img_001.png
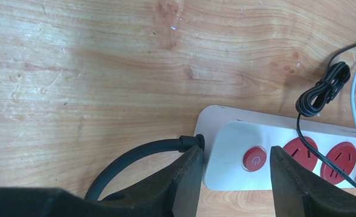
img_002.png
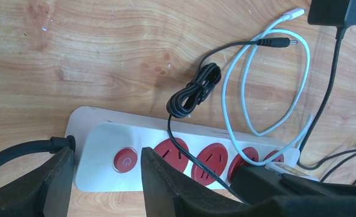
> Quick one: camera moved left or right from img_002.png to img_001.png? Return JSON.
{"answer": "left"}
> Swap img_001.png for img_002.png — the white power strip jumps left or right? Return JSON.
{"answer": "left"}
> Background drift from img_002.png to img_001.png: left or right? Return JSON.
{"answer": "right"}
